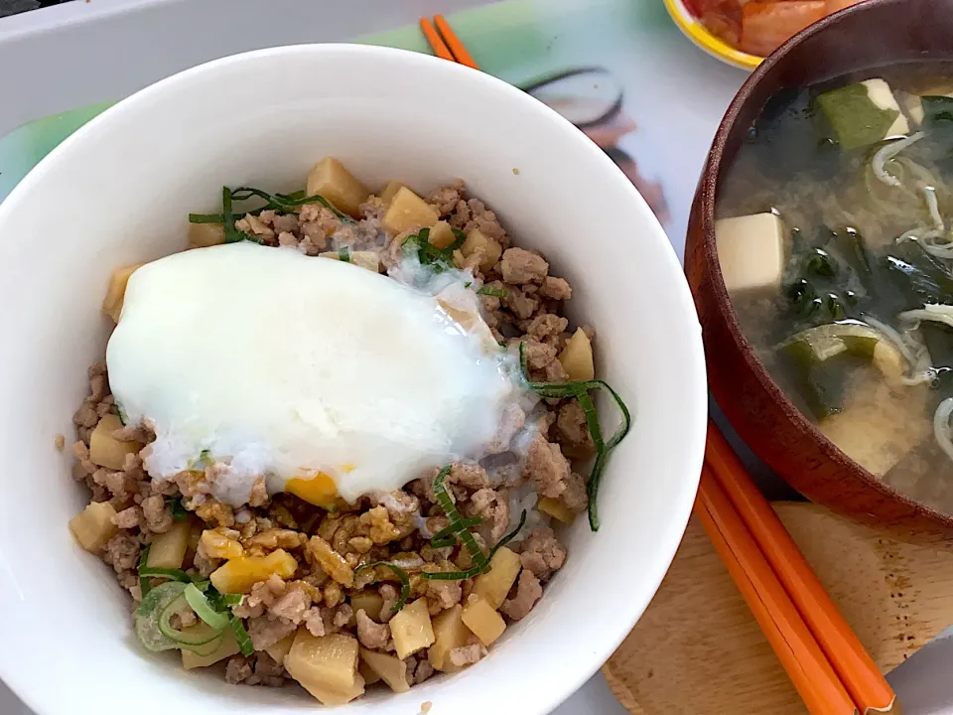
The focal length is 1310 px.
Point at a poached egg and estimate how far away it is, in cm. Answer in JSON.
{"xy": [303, 373], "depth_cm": 28.3}
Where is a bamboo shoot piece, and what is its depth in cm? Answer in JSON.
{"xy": [326, 666], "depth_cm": 27.0}
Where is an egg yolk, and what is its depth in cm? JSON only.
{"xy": [314, 489], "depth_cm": 28.1}
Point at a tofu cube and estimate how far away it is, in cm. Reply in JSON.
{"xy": [880, 425], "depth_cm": 32.1}
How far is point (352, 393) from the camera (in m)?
0.284
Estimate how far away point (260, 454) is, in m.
0.280
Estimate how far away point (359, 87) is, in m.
0.298
